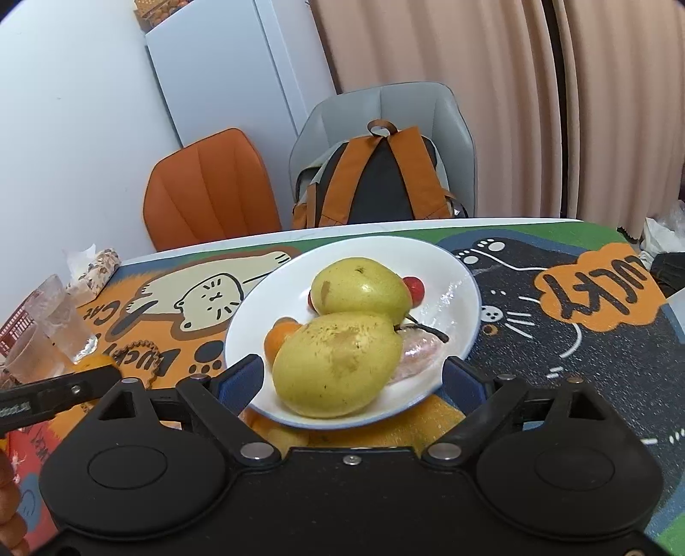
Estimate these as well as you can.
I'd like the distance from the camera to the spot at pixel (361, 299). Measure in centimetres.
22.7 centimetres.

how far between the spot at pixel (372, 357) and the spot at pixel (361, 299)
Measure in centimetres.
6.6 centimetres.

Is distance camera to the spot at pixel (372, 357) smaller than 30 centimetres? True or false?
True.

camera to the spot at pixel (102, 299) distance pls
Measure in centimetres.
49.5 centimetres.

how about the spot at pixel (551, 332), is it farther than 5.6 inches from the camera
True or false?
True.

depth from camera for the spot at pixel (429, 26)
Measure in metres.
0.958 metres.

